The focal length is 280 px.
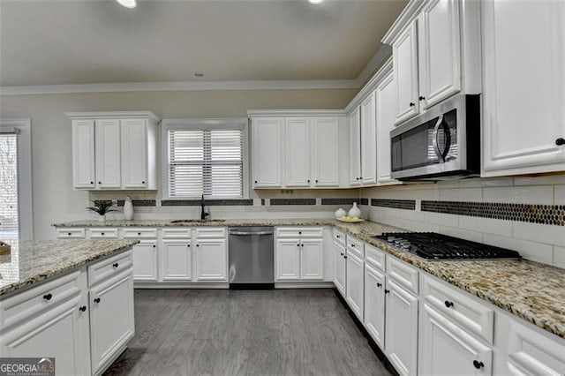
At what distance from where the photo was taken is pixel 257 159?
398 cm

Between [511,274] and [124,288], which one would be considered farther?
[124,288]

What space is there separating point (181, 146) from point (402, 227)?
3.31 metres

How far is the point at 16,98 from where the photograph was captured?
4.46m

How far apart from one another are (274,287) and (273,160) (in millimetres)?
1750

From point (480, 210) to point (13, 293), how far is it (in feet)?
8.49

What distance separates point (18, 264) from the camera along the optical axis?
5.00 ft

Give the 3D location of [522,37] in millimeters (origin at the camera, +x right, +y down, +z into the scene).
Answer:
(1007, -632, 1170)

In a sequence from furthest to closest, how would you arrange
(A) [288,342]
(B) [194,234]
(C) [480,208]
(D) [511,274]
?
(B) [194,234] > (A) [288,342] > (C) [480,208] > (D) [511,274]

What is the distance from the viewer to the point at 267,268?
3691 millimetres

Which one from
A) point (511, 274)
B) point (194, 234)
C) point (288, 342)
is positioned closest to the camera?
point (511, 274)

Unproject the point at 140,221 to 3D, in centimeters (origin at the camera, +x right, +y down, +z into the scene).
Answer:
(-212, 49, 416)

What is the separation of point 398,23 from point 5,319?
2.86 m

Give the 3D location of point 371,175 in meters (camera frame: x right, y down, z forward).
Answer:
(0.98, -0.14, 3.06)

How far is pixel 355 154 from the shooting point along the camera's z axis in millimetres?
3645

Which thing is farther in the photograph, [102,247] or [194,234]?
[194,234]

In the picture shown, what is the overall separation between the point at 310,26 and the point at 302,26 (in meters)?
0.08

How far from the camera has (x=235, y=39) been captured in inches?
121

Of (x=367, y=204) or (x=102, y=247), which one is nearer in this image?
(x=102, y=247)

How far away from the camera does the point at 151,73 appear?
3979 mm

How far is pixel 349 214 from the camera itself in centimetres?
377

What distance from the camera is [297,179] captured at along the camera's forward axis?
3977 mm

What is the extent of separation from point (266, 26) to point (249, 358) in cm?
305
